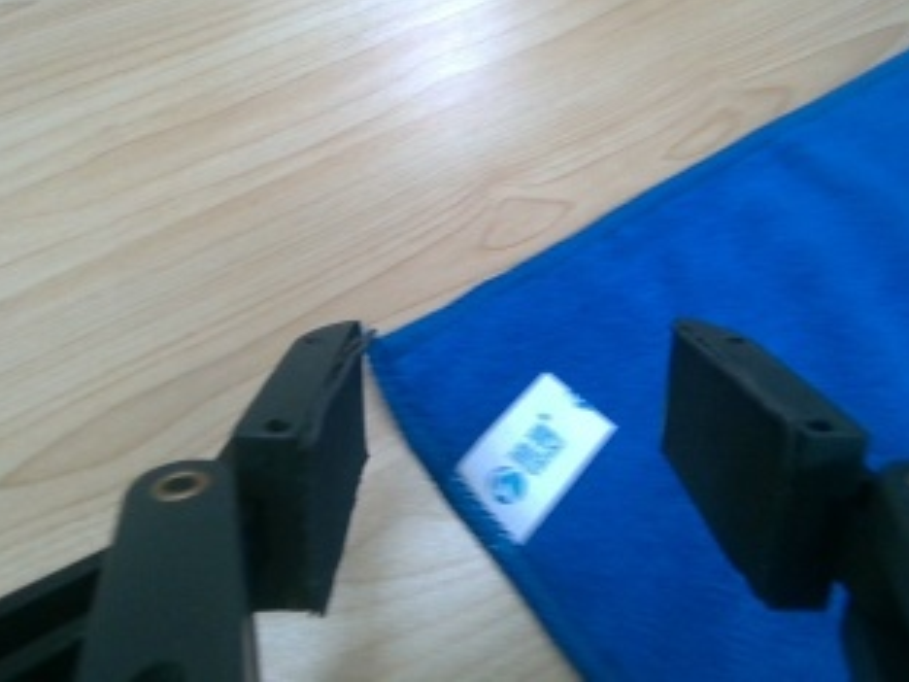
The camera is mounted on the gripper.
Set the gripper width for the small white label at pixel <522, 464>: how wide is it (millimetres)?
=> approx. 21 mm
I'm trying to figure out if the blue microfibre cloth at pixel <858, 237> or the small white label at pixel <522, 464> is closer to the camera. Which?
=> the small white label
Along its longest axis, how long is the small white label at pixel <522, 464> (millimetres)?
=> approx. 34 mm
